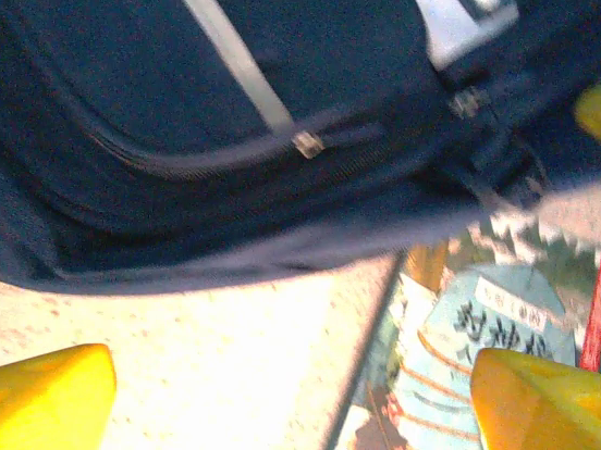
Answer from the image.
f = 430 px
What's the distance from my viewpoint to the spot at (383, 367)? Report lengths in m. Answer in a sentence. Its depth is about 0.249 meters.
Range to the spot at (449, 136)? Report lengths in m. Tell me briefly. 0.177 meters or so.
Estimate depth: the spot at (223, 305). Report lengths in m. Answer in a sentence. It's roughly 0.226 meters from the lens.
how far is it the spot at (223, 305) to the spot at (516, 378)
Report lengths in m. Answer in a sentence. I'd say 0.169 meters.
